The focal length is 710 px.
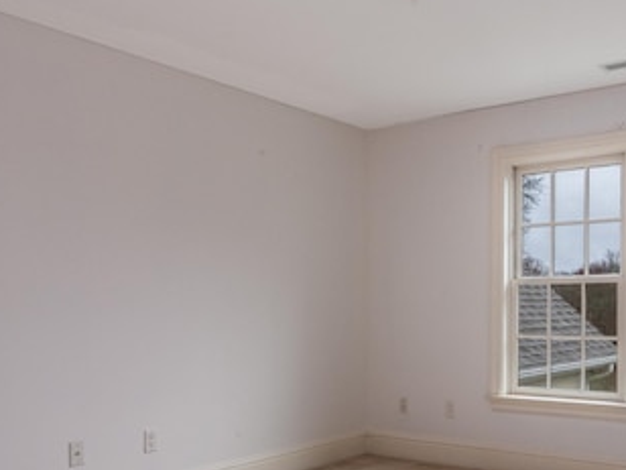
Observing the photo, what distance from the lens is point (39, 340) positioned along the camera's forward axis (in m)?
3.75

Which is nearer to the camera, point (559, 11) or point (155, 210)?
point (559, 11)

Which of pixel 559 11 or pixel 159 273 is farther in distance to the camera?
pixel 159 273

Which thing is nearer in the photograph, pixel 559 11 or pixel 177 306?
pixel 559 11

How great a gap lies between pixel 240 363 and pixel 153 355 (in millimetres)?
638

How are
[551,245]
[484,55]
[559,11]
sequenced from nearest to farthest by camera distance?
[559,11], [484,55], [551,245]

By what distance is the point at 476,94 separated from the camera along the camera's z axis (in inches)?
186

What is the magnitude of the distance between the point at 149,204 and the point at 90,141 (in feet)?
1.49

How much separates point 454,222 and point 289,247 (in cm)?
119

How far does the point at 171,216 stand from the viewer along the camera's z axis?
4365 mm

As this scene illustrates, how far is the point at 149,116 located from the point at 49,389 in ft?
5.16

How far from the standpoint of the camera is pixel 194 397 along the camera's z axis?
438 centimetres

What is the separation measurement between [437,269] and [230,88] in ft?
6.18

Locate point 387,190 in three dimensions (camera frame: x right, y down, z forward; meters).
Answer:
(0.59, -0.34, 5.56)

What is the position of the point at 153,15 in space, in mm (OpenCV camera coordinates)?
(-748, -1061, 3763)

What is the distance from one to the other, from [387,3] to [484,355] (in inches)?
100

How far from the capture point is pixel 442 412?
506cm

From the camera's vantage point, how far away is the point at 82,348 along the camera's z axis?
391 cm

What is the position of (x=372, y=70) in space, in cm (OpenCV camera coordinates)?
(37, -98, 433)

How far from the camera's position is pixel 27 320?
372cm

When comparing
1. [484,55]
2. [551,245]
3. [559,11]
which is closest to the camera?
[559,11]

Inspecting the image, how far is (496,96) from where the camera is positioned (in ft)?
15.5

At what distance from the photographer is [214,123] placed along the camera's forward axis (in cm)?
464
